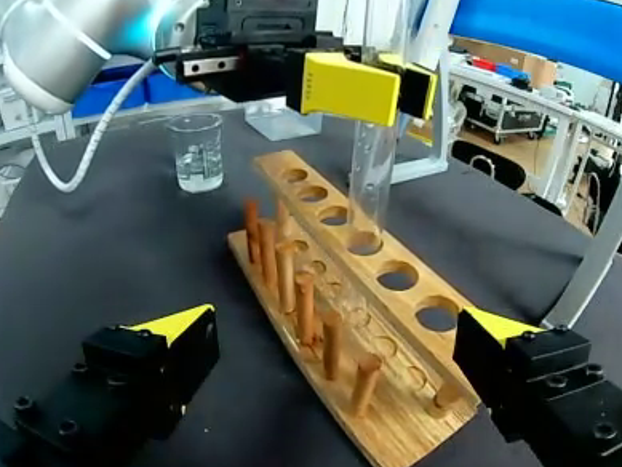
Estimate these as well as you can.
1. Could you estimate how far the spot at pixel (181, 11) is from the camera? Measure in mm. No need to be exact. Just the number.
211
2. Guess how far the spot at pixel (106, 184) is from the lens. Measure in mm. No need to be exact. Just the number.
401
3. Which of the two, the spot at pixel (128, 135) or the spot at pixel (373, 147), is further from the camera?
spot at pixel (128, 135)
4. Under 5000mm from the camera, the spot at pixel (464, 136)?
Yes.
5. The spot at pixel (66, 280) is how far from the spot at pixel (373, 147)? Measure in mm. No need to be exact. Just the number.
296
